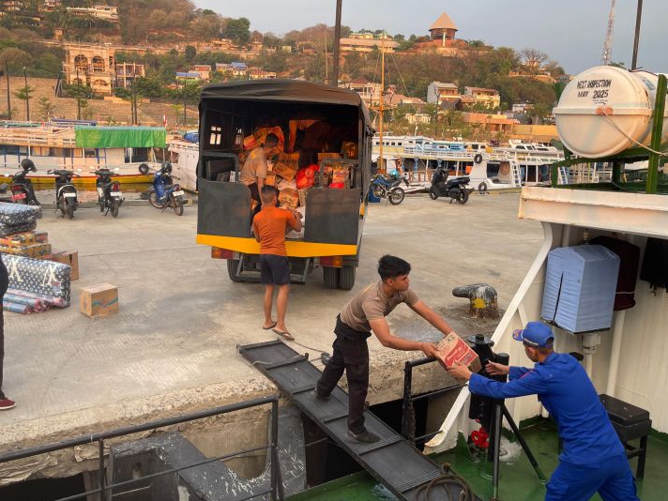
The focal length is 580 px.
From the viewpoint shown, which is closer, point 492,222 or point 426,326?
point 426,326

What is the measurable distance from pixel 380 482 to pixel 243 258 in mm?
4166

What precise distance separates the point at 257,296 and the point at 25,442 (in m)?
4.04

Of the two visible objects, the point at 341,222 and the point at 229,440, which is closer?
the point at 229,440

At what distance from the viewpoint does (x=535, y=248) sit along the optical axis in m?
12.2

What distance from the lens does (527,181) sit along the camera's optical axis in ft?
103

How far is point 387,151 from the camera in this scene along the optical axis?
35577 mm

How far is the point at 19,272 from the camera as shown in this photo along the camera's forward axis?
22.6 feet

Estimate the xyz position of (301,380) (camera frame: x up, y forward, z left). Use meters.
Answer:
(-1.17, 5.17, 0.29)

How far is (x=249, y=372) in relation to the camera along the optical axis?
5.30 m

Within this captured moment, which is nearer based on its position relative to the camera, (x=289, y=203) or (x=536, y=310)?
(x=536, y=310)

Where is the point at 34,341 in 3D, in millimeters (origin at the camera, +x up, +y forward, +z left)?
(-926, 5827, 3065)

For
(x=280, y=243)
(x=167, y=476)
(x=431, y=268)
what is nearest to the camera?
(x=167, y=476)

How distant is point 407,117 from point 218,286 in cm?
7048

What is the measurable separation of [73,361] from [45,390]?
25.1 inches

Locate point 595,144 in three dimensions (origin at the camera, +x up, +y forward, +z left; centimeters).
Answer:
(85, 464, -209)

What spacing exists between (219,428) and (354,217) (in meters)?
3.07

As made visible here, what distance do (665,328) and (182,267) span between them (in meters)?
6.63

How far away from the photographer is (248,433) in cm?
486

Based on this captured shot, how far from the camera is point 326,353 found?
19.2 ft

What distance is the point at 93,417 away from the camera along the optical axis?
4.29 meters

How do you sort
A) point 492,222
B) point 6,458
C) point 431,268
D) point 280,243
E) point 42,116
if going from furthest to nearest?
1. point 42,116
2. point 492,222
3. point 431,268
4. point 280,243
5. point 6,458

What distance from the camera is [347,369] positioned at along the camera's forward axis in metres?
4.17
